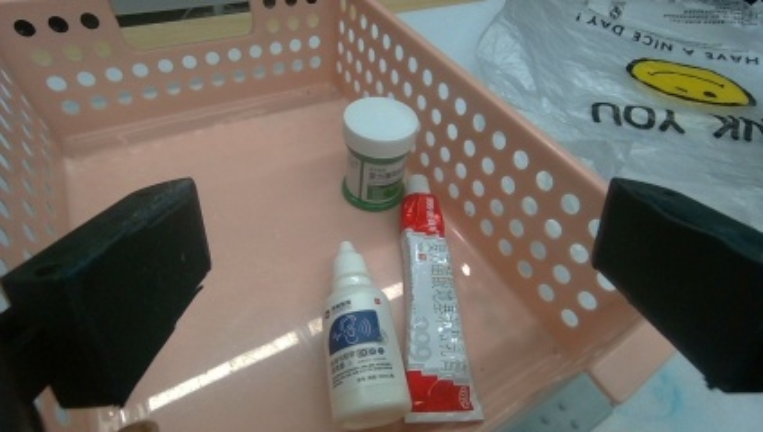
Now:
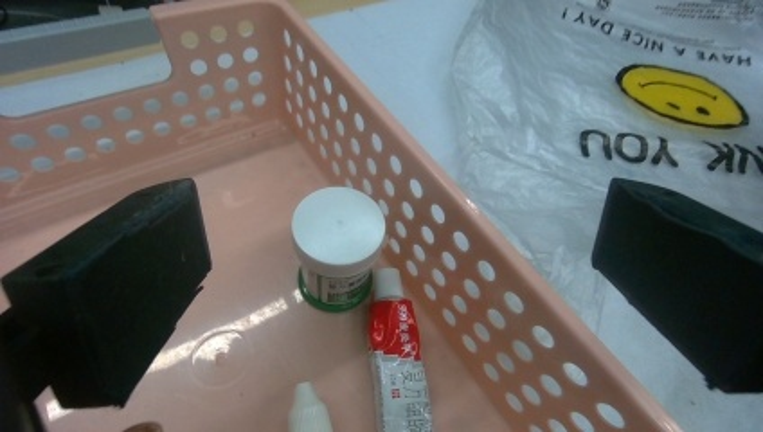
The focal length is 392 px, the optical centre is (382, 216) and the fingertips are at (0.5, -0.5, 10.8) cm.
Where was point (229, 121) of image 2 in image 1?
[290, 78]
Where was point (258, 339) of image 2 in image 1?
[308, 226]
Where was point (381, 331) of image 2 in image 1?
[411, 215]
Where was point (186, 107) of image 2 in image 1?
[259, 60]
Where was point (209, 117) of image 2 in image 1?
[275, 72]
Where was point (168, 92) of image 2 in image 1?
[247, 44]
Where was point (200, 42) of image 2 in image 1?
[276, 4]
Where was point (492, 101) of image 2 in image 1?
[512, 75]
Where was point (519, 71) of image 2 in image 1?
[536, 55]
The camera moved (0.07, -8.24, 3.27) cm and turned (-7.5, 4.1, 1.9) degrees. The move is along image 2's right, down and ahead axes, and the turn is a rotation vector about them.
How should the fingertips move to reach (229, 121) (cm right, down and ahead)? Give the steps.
Match in image 1: (290, 78)
Lens distortion: small
With the camera's turn undone = (290, 78) rotated by (7.5, -4.1, -1.9) degrees = (248, 17)
Disparity in y = 17 - 121 = -104 px
Pixels from centre = 17 - 216 = -199 px
Depth = (focal length × move down - pixels from centre × move ahead) / disparity = (392 × (-8.24) - (-199) × 3.27) / (-104) = (-3230.08 - (-650.73)) / (-104) = -2579.35 / (-104) = 24.8 cm
Right of the camera = (x - centre x) × depth / focal length = (229 - 382) × 24.8 / 392 = -9.7 cm
Down from the camera = (y - centre y) × depth / focal length = (121 - 216) × 24.8 / 392 = -6.0 cm
From the fingertips = (right, down, depth) - fingertips = (-9.7, -6.0, 24.8) - (0.5, -0.5, 10.8) = (-10.2, -5.5, 14.0) cm
Between the fingers? no
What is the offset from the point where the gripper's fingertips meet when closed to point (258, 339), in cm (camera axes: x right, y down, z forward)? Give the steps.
Match in image 1: (308, 226)
Lens distortion: small
With the camera's turn undone = (308, 226) rotated by (7.5, -4.1, -1.9) degrees = (278, 177)
Disparity in y = 177 - 339 = -162 px
Pixels from centre = 177 - 216 = -39 px
Depth = (focal length × move down - pixels from centre × move ahead) / disparity = (392 × (-8.24) - (-39) × 3.27) / (-162) = (-3230.08 - (-127.53)) / (-162) = -3102.55 / (-162) = 19.2 cm
Right of the camera = (x - centre x) × depth / focal length = (258 - 382) × 19.2 / 392 = -6.1 cm
Down from the camera = (y - centre y) × depth / focal length = (339 - 216) × 19.2 / 392 = 6.0 cm
From the fingertips = (right, down, depth) - fingertips = (-6.1, 6.0, 19.2) - (0.5, -0.5, 10.8) = (-6.6, 6.5, 8.4) cm
Between the fingers? no
